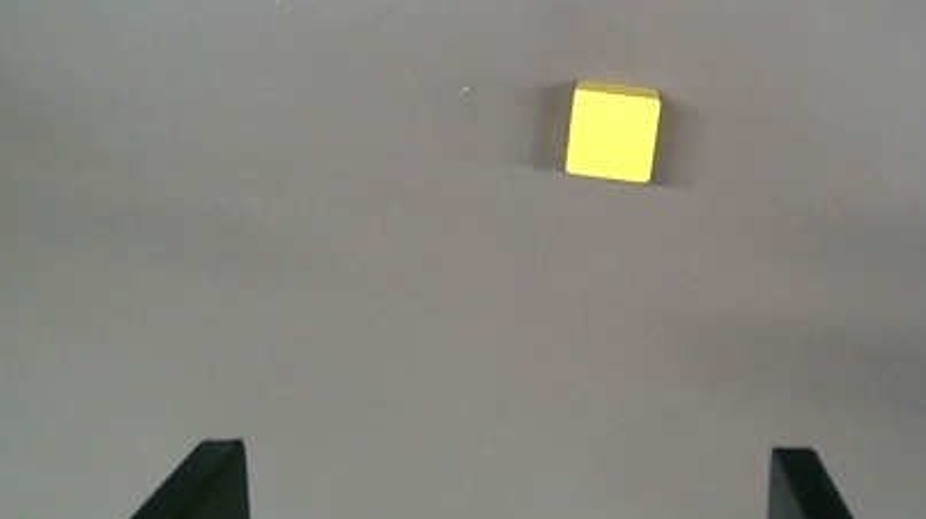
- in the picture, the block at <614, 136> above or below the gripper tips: above
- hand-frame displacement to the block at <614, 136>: 3.7cm to the right; 2.4cm up; 36.1cm forward
